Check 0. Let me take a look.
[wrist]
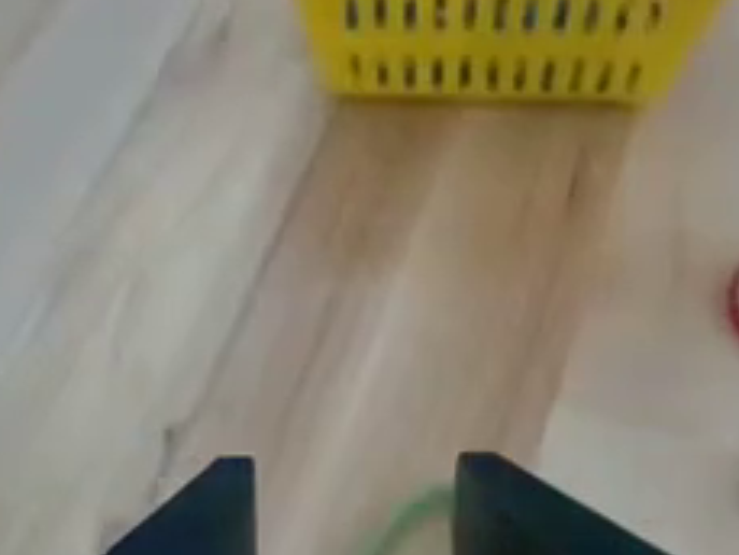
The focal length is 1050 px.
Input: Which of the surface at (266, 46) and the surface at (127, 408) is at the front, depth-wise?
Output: The surface at (127, 408)
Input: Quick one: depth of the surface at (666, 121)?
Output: 28.7 centimeters
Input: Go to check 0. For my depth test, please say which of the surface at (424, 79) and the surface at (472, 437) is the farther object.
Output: The surface at (424, 79)
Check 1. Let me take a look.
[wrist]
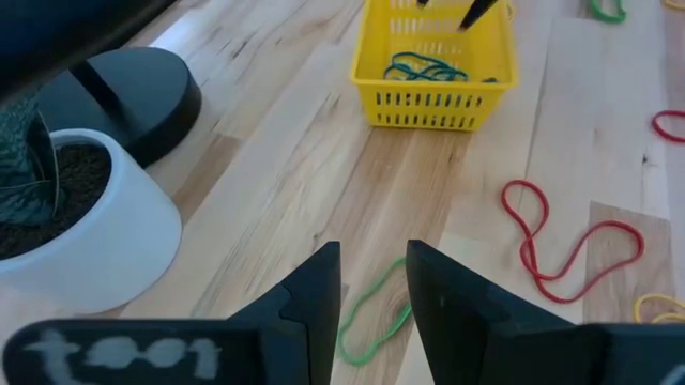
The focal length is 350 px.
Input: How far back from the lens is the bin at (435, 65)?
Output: 32.2 centimeters
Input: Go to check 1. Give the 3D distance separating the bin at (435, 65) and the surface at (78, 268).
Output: 31.0 centimeters
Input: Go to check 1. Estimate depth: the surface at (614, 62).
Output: 31.0 centimeters
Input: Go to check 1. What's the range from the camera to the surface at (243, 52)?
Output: 36.9 centimeters
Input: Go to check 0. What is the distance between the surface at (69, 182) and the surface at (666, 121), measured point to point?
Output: 16.0 centimeters
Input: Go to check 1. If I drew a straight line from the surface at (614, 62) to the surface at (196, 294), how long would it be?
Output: 39.7 centimeters
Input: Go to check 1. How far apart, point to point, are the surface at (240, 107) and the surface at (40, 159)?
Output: 17.4 centimeters
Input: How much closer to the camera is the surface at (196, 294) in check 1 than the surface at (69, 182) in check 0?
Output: 5.4 centimeters
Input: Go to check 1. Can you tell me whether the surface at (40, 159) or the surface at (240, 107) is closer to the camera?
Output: The surface at (40, 159)
